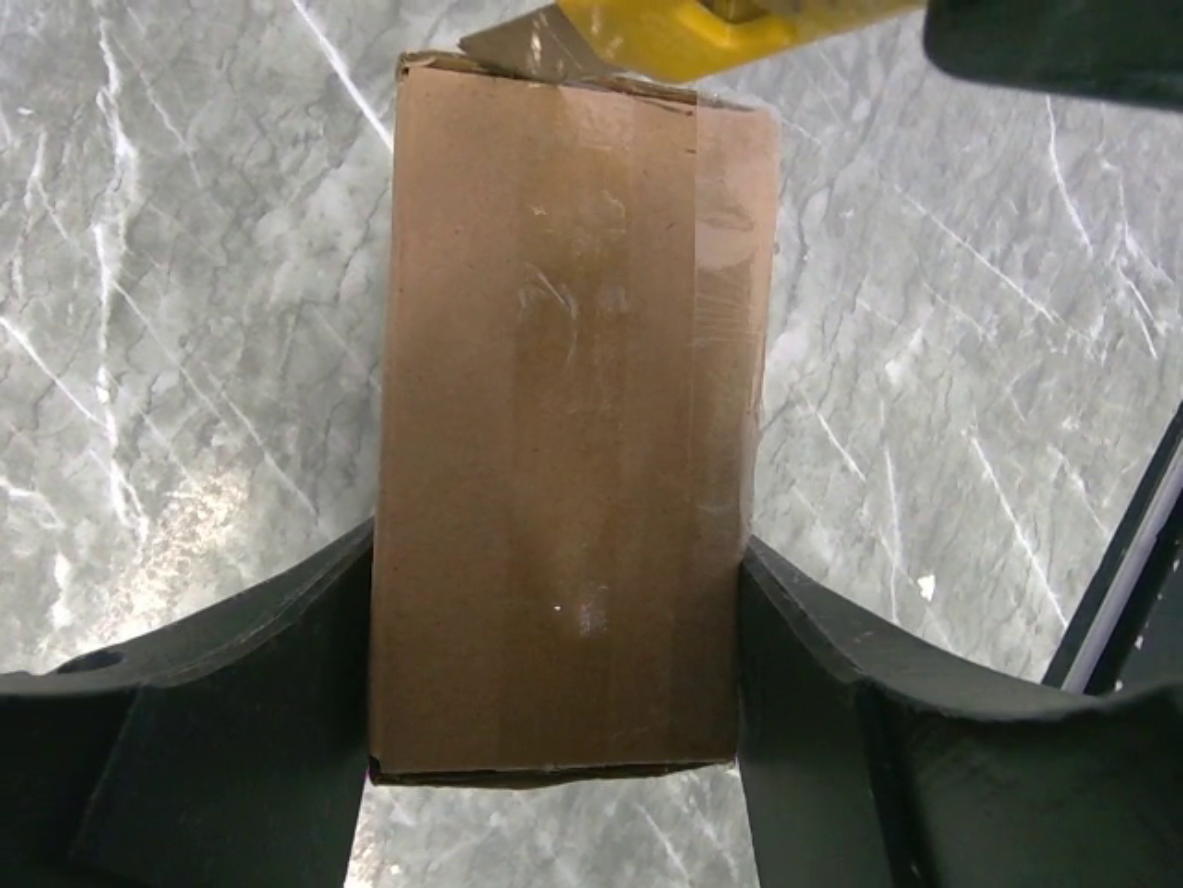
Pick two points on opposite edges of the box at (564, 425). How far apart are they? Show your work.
Real size ≈ 5.9 cm
Opposite edges: (383, 416), (754, 435)
Size in the image = √((754 - 383)² + (435 - 416)²) = 371 px
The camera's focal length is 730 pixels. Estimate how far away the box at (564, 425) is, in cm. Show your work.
Depth = focal length · real size / size in the image = 730 · 5.9 / 371 = 11.6 cm
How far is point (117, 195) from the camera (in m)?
0.181
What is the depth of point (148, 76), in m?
0.183
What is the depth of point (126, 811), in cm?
6.1
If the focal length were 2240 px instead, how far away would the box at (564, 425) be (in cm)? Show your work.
Depth = focal length · real size / size in the image = 2240 · 5.9 / 371 = 35.6 cm
